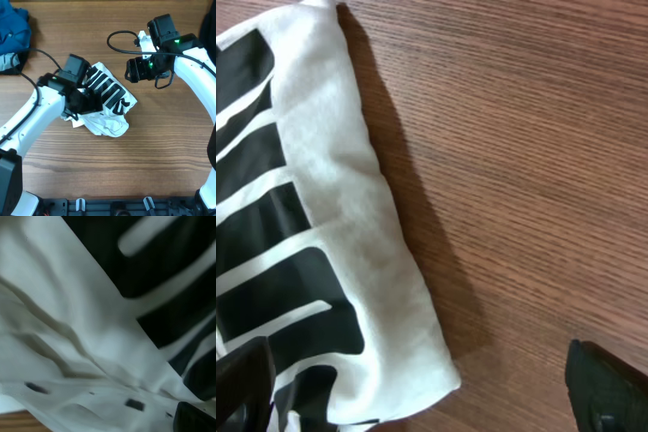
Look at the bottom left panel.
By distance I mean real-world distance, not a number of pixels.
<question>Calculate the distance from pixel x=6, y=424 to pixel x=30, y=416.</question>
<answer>1.8 centimetres</answer>
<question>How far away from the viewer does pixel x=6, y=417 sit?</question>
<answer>16.2 centimetres</answer>
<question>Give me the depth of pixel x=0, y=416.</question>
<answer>15.9 centimetres</answer>
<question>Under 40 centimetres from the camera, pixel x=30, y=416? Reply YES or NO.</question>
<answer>YES</answer>
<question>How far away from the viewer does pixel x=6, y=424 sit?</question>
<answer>16.3 centimetres</answer>
